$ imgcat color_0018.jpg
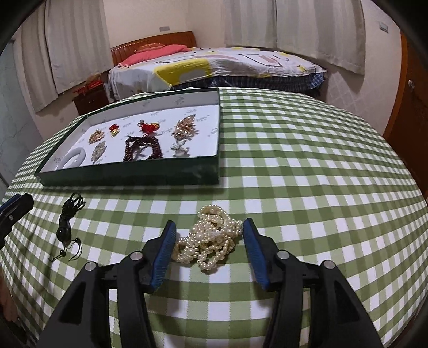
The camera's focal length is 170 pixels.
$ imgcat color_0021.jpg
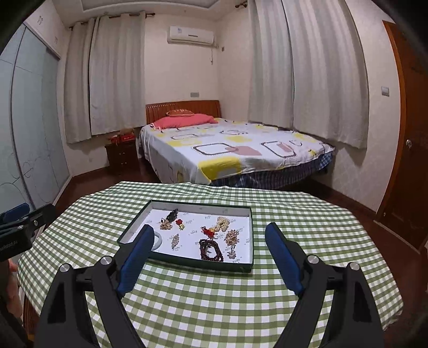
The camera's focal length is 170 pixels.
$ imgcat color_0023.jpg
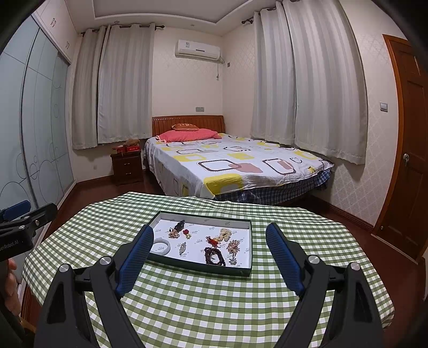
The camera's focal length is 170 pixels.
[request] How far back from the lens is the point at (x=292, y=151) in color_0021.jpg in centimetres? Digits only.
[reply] 109.2
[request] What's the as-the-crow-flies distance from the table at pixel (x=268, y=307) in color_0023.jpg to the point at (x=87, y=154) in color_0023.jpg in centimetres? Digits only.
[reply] 288.6
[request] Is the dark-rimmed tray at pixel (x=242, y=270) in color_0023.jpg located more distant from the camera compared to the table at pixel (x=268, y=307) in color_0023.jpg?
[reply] Yes.
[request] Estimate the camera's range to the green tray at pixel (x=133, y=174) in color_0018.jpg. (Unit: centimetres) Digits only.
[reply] 15.3
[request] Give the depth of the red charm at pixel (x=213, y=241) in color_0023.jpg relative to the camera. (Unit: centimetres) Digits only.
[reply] 47.9
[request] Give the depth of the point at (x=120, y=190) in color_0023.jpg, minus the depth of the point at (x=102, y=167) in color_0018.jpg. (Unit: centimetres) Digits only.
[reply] 189.7
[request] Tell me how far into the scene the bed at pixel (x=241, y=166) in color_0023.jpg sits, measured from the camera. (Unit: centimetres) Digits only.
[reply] 102.5
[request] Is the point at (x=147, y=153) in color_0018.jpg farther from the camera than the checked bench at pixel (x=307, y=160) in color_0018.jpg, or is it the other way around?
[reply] point at (x=147, y=153) in color_0018.jpg
